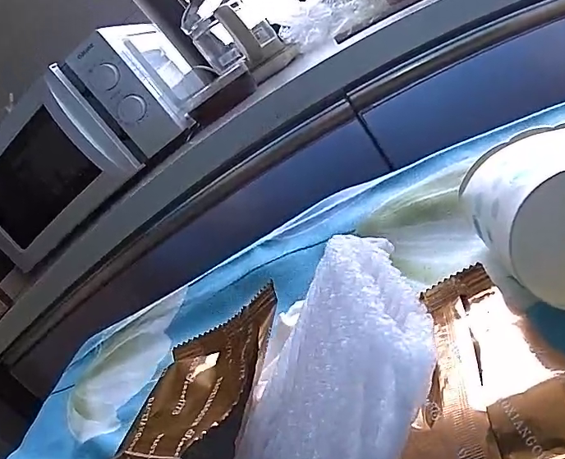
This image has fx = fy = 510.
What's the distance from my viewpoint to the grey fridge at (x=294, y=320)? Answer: No grey fridge in view, so I can't say.
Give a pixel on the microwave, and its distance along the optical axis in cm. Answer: (x=55, y=164), 83.1 cm
